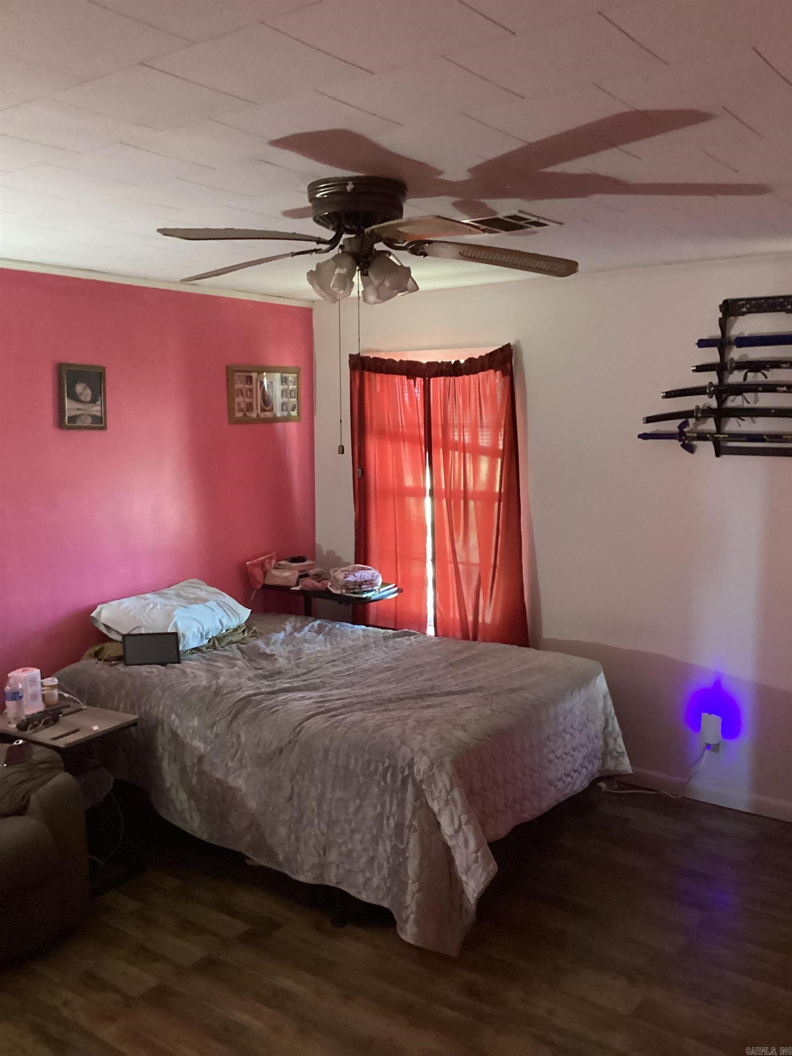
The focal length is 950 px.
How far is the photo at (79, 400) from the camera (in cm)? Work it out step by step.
Opposite edges: (82, 364), (82, 429)
Physical span ≈ 29.5 cm
Span in pixels = 429 - 364 = 65 px
Distance = focal length * physical span / span in pixels = 950 * 29.5 / 65 = 431.2 cm
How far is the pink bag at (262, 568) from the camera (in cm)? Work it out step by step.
Opposite edges: (246, 571), (276, 558)
Physical span ≈ 18.0 cm
Span in pixels = sqrt((276 - 246)^2 + (571 - 558)^2) = 33 px
Distance = focal length * physical span / span in pixels = 950 * 18.0 / 33 = 518.2 cm
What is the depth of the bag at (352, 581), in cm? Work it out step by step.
Opposite edges: (329, 579), (382, 581)
Physical span ≈ 28.1 cm
Span in pixels = sqrt((382 - 329)^2 + (581 - 579)^2) = 53 px
Distance = focal length * physical span / span in pixels = 950 * 28.1 / 53 = 503.7 cm
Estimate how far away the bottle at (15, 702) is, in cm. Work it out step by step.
Opposite edges: (12, 673), (15, 725)
Physical span ≈ 20.7 cm
Span in pixels = sqrt((15 - 12)^2 + (725 - 673)^2) = 52 px
Distance = focal length * physical span / span in pixels = 950 * 20.7 / 52 = 378.2 cm
